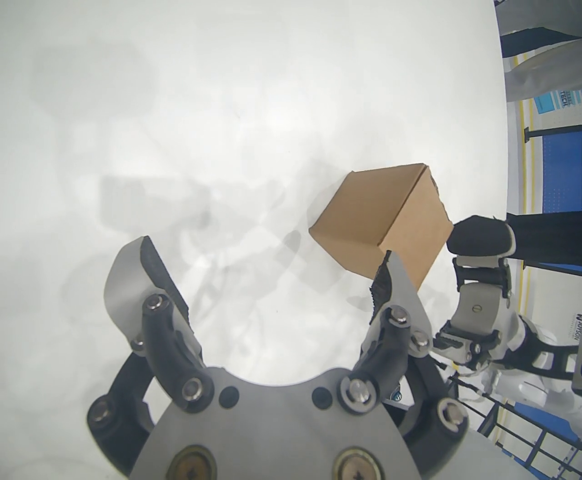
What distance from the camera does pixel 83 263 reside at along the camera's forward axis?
0.134 meters

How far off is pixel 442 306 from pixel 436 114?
0.337 m

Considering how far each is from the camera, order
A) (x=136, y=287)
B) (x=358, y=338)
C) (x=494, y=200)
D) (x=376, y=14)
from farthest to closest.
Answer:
(x=494, y=200), (x=358, y=338), (x=376, y=14), (x=136, y=287)

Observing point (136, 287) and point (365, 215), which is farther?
point (365, 215)

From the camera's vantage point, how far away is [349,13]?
0.190 m

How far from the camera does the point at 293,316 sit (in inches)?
9.01

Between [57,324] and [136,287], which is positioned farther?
[57,324]

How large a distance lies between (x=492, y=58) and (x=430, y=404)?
0.581 metres

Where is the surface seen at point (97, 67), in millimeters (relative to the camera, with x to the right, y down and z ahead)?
(-108, -105, 118)

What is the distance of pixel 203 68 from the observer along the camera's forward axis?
146 millimetres

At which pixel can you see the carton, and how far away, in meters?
[386,225], 0.159 meters

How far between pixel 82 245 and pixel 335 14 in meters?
0.279

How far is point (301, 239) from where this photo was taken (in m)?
0.215

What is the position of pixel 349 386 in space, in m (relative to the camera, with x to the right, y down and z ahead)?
(0.019, 0.038, 0.056)

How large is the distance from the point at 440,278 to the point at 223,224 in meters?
0.397

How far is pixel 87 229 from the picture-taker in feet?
0.434

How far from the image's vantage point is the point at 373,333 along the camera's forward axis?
0.268 feet

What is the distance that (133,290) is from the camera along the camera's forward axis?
0.271 ft
